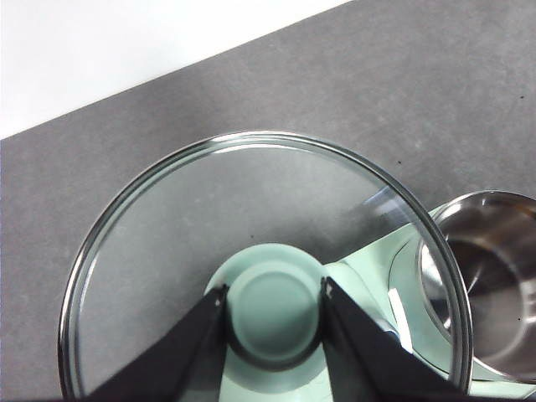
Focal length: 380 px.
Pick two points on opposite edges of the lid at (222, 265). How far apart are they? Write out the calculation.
Real size: about 14.8 cm
Edge pixels: (74, 265), (456, 265)
Size in pixels = 456 - 74 = 382 px
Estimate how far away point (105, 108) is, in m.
0.55
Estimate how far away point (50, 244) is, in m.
0.47
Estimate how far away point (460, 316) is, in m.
0.15
